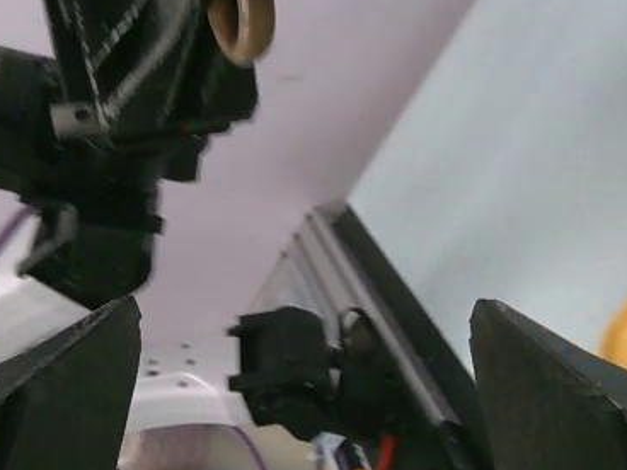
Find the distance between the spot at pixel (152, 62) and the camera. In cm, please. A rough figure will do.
23
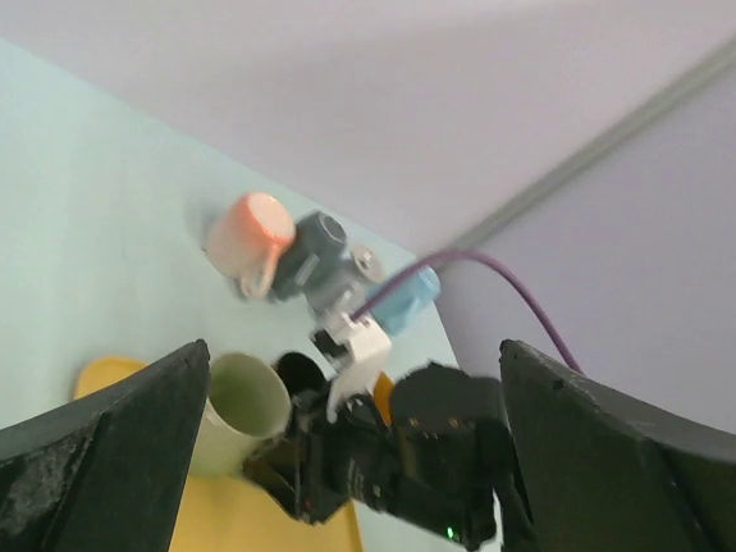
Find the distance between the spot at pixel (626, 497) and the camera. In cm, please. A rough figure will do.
8
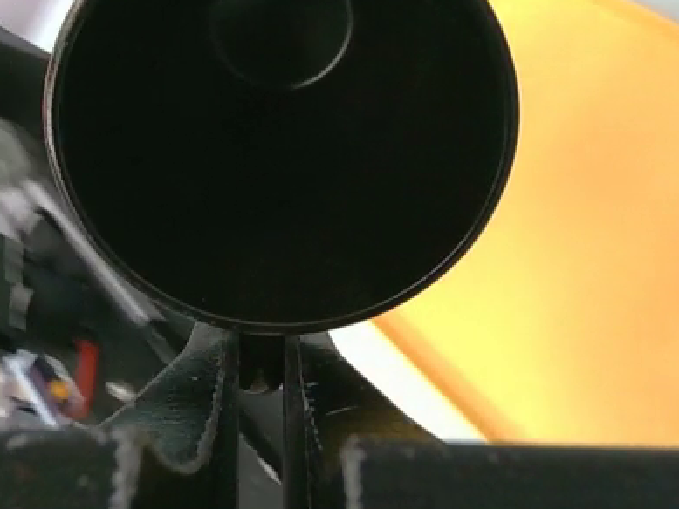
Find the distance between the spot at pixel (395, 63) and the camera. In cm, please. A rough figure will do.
14
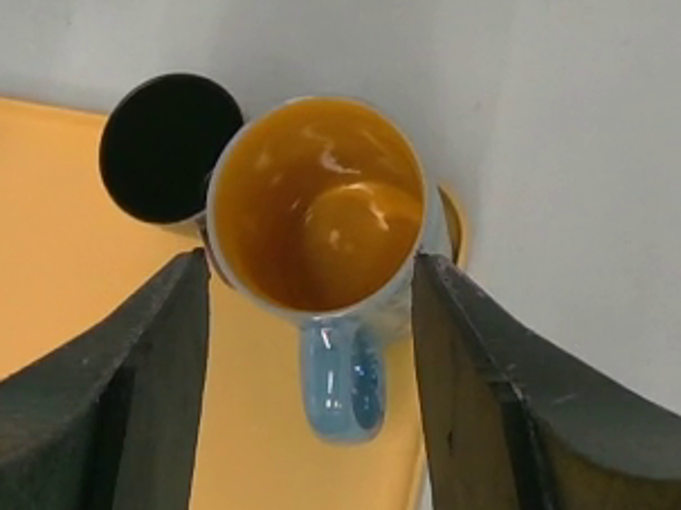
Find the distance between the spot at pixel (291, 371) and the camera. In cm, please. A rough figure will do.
43
